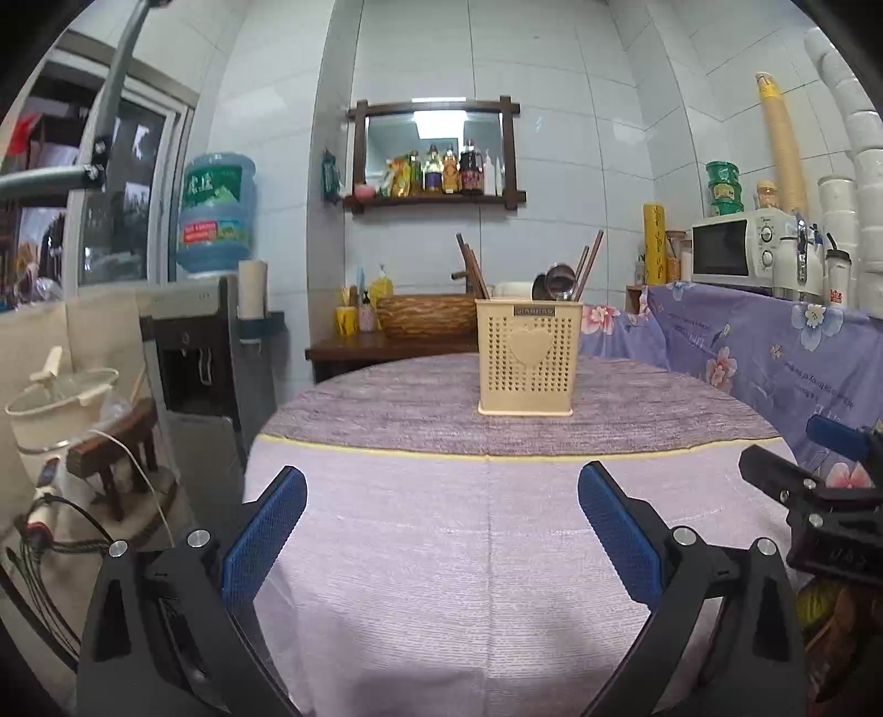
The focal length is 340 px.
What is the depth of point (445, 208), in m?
1.346
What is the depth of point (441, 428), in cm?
42.3
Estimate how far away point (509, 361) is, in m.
0.439
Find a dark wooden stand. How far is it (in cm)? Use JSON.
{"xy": [341, 354], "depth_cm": 102.6}
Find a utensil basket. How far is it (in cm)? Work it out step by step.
Pixel: (528, 342)
Opposite edges: (479, 356), (576, 358)
Size in the image = sqrt((576 - 479)^2 + (358 - 356)^2) = 97 px
Physical size: about 12.9 cm
Depth = focal length * physical size / size in the image = 340 * 12.9 / 97 = 45.2 cm
